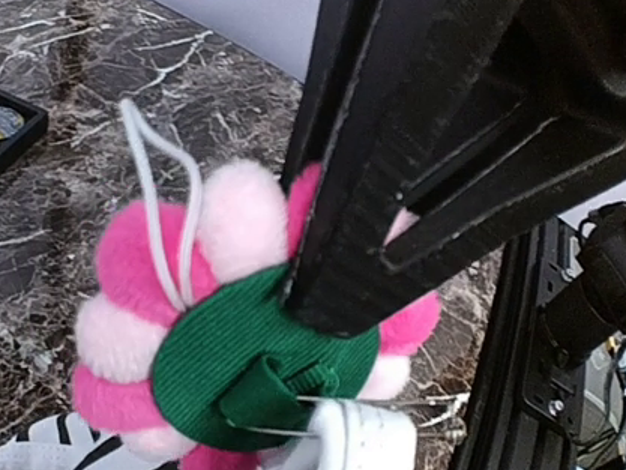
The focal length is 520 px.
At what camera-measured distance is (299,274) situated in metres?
0.08

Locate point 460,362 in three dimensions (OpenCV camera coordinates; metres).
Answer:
(0.115, 0.098, 0.380)

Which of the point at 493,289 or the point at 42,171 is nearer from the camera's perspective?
the point at 42,171

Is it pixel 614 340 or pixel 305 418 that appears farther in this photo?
pixel 614 340

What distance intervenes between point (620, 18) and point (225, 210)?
67 millimetres

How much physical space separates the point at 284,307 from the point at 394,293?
0.02 m

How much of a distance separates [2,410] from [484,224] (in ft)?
0.84

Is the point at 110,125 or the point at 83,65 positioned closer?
the point at 110,125

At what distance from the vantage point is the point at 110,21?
0.51 m

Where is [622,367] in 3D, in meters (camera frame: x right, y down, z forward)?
(0.303, 0.126, 0.430)

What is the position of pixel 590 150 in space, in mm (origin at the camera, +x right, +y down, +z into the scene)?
(47, -14, 77)

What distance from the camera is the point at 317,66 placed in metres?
0.08

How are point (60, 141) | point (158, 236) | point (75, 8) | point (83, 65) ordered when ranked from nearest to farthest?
point (158, 236) < point (60, 141) < point (83, 65) < point (75, 8)

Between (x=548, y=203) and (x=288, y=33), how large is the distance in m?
0.58

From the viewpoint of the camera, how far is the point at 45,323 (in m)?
0.27

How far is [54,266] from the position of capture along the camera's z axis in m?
0.30

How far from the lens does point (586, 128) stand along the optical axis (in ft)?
0.26

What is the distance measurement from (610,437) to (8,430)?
45.9cm

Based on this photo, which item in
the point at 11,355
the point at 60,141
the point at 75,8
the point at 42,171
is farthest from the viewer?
the point at 75,8

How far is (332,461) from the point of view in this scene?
7.2cm

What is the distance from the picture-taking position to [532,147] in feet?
0.28

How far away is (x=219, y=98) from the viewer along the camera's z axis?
487mm

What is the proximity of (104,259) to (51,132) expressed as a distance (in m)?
0.35
